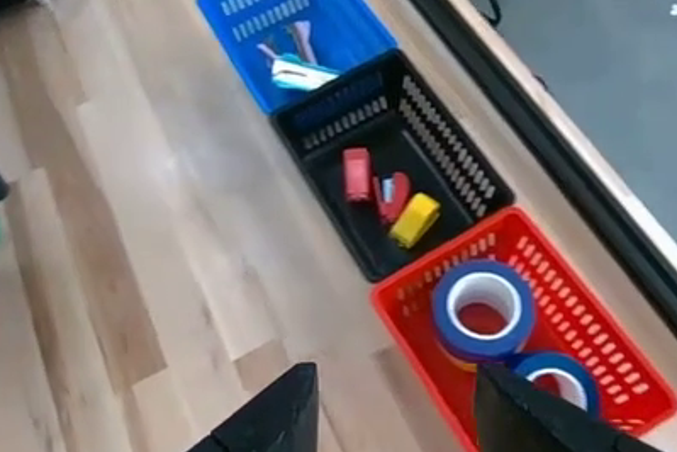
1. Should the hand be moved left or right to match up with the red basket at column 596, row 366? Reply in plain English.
From what I can see, right.
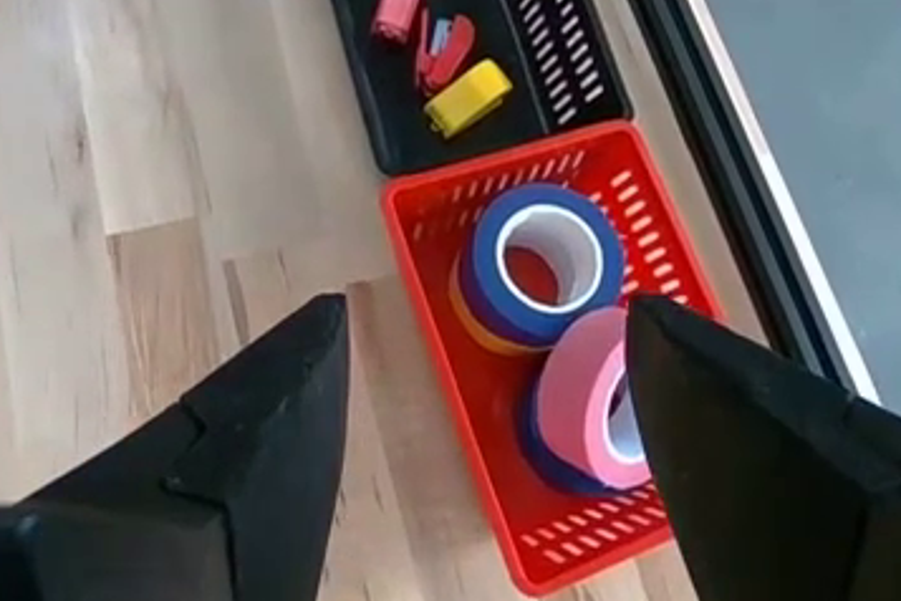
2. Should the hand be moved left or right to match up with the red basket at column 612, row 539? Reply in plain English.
From what I can see, right.
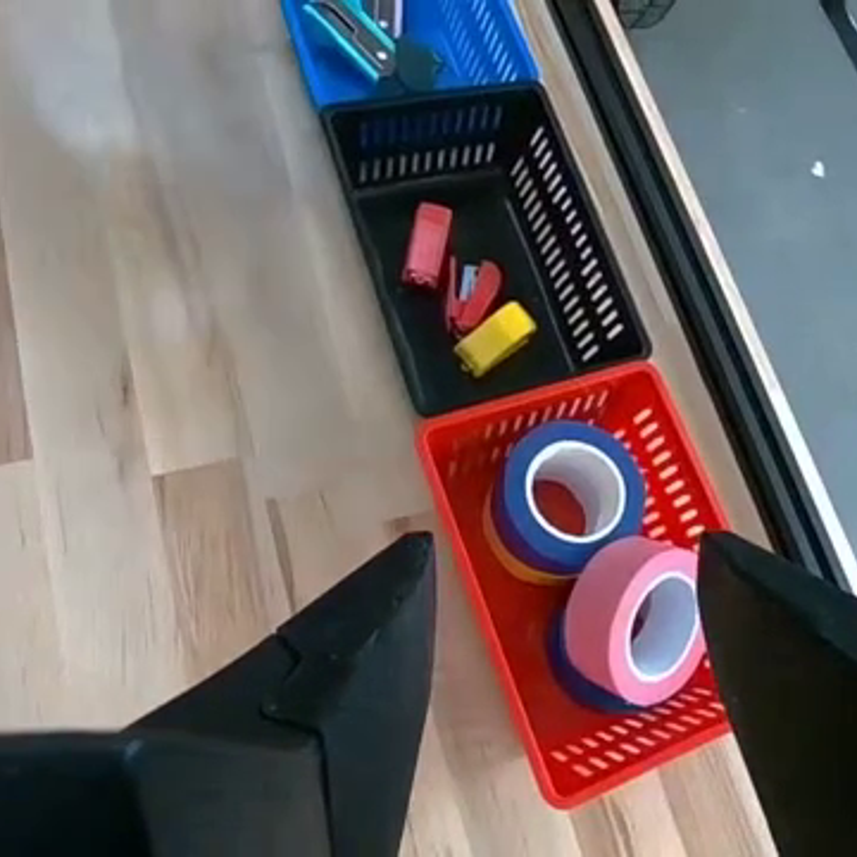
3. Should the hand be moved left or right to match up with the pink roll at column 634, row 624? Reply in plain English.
From what I can see, right.
